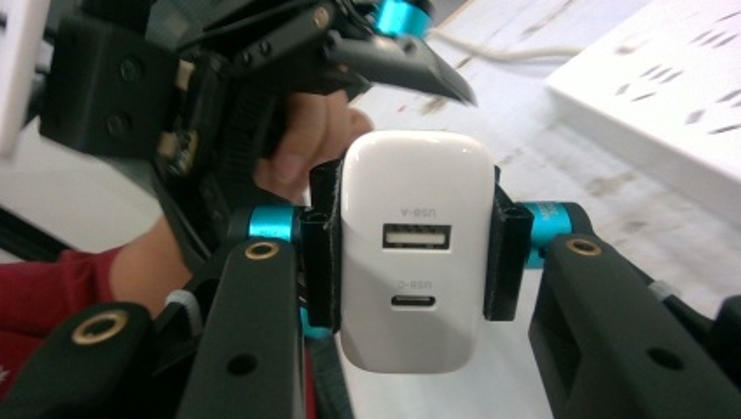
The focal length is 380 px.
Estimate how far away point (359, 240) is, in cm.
9.2
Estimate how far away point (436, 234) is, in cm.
9.1
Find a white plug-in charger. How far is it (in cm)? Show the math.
Location: (418, 173)
Edge pixels: (417, 131), (417, 372)
Apparent span = 372 - 131 = 241 px
Actual span: about 6.1 cm
Distance from the camera = focal length * actual span / apparent span = 380 * 6.1 / 241 = 9.6 cm
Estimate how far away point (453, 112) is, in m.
0.343
